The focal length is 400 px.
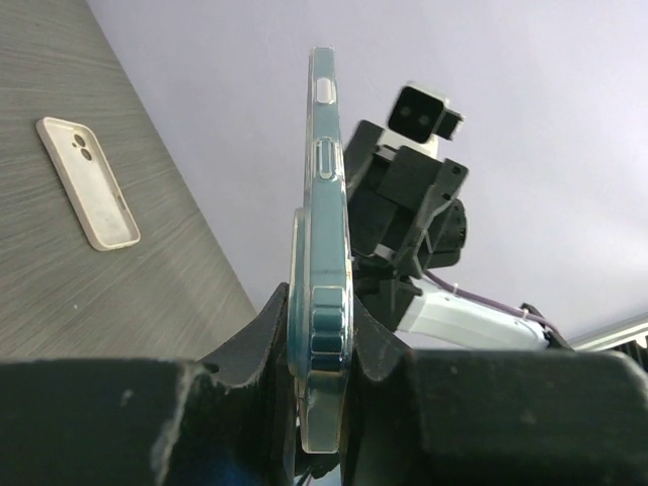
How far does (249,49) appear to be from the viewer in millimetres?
671

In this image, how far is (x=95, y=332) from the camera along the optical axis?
1.210 ft

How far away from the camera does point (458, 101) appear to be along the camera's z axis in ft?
2.247

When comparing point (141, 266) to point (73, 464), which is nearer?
point (73, 464)

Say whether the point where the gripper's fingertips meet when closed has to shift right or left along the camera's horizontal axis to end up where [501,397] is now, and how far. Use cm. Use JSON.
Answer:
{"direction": "right", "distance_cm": 1.8}

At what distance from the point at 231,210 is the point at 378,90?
342 mm

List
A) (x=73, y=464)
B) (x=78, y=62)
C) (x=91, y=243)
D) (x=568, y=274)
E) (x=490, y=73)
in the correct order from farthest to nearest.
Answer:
(x=568, y=274) → (x=490, y=73) → (x=78, y=62) → (x=91, y=243) → (x=73, y=464)

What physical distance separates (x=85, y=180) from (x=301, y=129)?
1.234 feet

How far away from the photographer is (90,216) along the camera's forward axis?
0.422 metres

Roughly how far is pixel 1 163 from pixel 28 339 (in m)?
0.160

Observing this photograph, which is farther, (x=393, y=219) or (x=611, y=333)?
(x=611, y=333)

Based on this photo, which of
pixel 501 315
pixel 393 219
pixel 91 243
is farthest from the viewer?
pixel 501 315

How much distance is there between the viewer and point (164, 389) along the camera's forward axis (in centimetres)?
3.2

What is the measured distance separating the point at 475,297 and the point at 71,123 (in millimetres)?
503

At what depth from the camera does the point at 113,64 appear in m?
0.622

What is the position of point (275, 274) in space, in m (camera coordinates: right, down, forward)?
(-0.097, 0.059, 0.792)

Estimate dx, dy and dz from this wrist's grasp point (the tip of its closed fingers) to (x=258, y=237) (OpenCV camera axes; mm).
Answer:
(-124, -33, 619)

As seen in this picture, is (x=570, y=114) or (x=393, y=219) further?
(x=570, y=114)

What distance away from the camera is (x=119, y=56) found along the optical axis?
677 millimetres

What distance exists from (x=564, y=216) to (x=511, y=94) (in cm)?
25.1

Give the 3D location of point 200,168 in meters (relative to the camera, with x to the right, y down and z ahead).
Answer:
(-0.228, -0.141, 0.729)

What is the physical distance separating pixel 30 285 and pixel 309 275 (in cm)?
34.1

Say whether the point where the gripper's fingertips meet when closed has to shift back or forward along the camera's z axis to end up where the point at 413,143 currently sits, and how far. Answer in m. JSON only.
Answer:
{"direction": "forward", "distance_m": 0.205}

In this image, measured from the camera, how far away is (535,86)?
0.670m

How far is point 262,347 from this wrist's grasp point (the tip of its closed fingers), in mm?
64

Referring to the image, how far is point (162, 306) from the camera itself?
19.13 inches

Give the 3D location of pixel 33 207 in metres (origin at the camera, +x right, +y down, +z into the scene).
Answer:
(-0.266, -0.035, 0.359)
